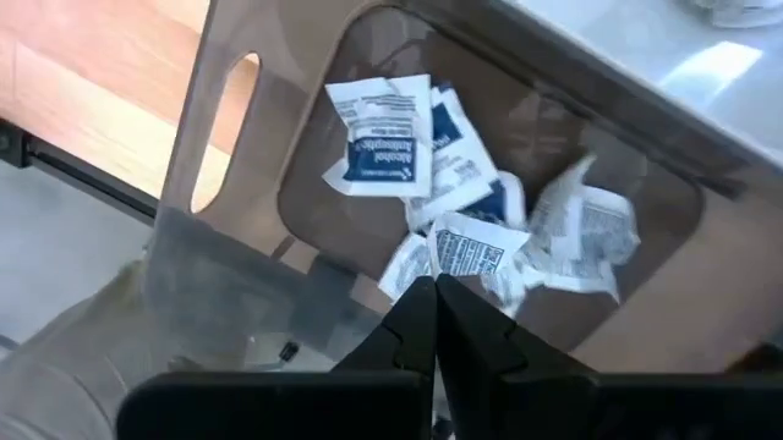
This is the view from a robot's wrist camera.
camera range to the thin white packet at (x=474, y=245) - 17cm
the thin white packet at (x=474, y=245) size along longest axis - 4cm
